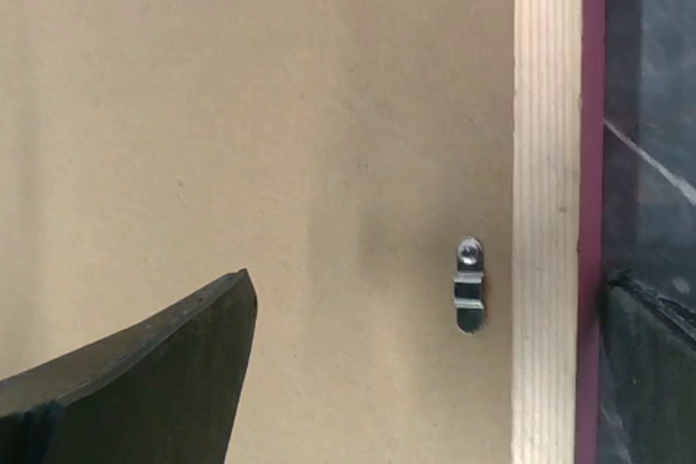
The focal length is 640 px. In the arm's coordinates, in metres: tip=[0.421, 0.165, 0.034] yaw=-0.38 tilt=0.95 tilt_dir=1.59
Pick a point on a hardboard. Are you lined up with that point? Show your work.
Hardboard: pixel (181, 129)
Where the gripper would land if it went straight down: (457, 275)
Offset right in the image ≈ -0.103 m
Offset up in the image ≈ 0.042 m
Image right, in the arm's axes = (cos(yaw), sin(yaw)) = (cos(-0.38), sin(-0.38)) = (0.929, -0.371)
Image up, in the arm's axes = (-sin(yaw), cos(yaw)) = (0.371, 0.929)
Move = offset right · image right + offset up · image up = -0.103 · (0.929, -0.371) + 0.042 · (0.371, 0.929) = (-0.080, 0.077) m
Goal = tip + move = (0.421, 0.165) + (-0.080, 0.077) = (0.341, 0.242) m
Distance to move = √((-0.080)² + 0.077²) = 0.111 m
Lined up (within 0.02 m)? 0.111 ≥ 0.02, so no
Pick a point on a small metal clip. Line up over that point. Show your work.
Small metal clip: pixel (472, 259)
Where the gripper would land if it went straight down: (457, 275)
Offset right in the image ≈ 0.004 m
Offset up in the image ≈ 0.005 m
Image right, in the arm's axes = (cos(yaw), sin(yaw)) = (cos(-0.38), sin(-0.38)) = (0.929, -0.371)
Image up, in the arm's axes = (-sin(yaw), cos(yaw)) = (0.371, 0.929)
Move = offset right · image right + offset up · image up = 0.004 · (0.929, -0.371) + 0.005 · (0.371, 0.929) = (0.006, 0.003) m
Goal = tip + move = (0.421, 0.165) + (0.006, 0.003) = (0.427, 0.168) m
Distance to move = √(0.006² + 0.003²) = 0.007 m
Lined up to begin with (within 0.02 m)? 0.007 < 0.02, so yes
